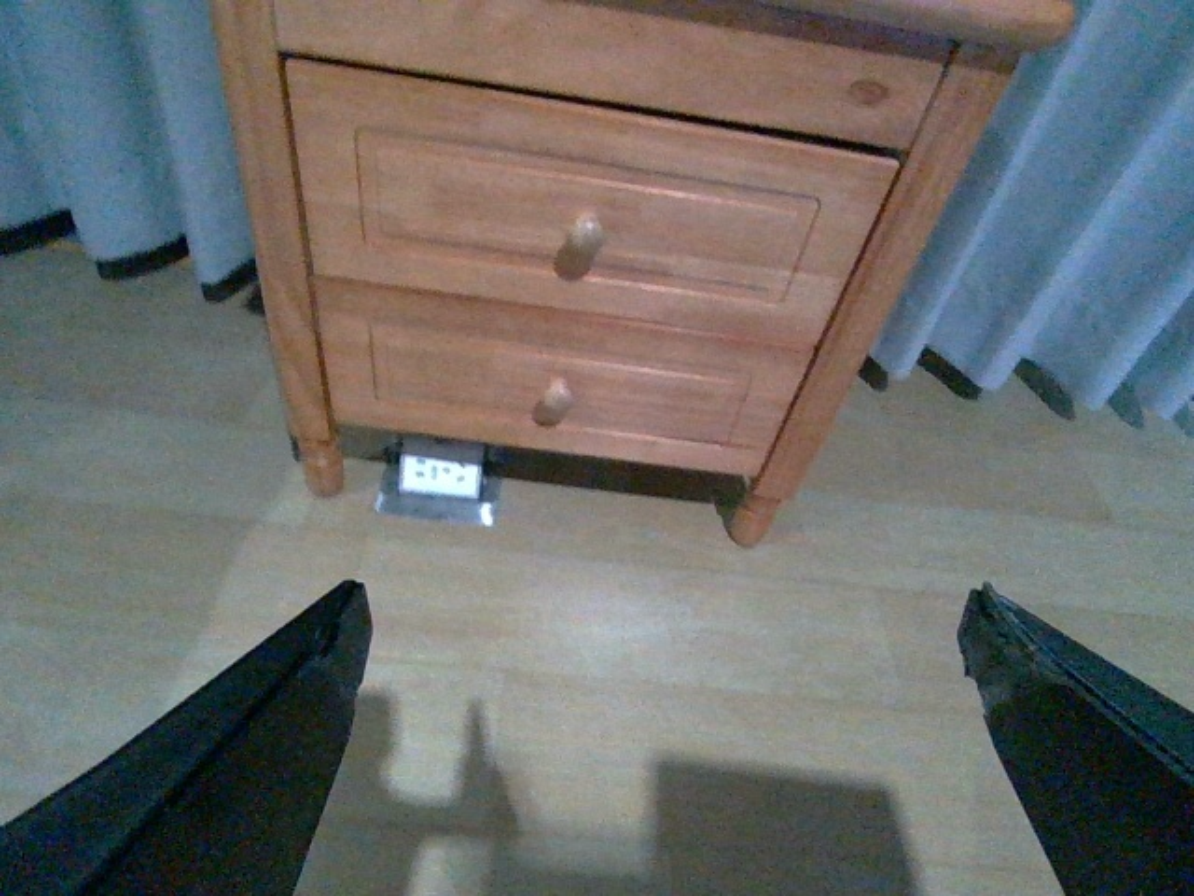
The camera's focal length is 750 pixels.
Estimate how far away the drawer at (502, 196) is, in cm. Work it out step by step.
Real size ≈ 35.3 cm
Edges: (299, 165), (859, 251)
Size in the image = √((859 − 299)² + (251 − 165)²) = 567 px
Depth = focal length × real size ÷ size in the image = 750 × 35.3 ÷ 567 = 46.7 cm
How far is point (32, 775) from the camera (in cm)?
49.2
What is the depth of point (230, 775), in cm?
7.0
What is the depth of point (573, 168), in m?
0.442
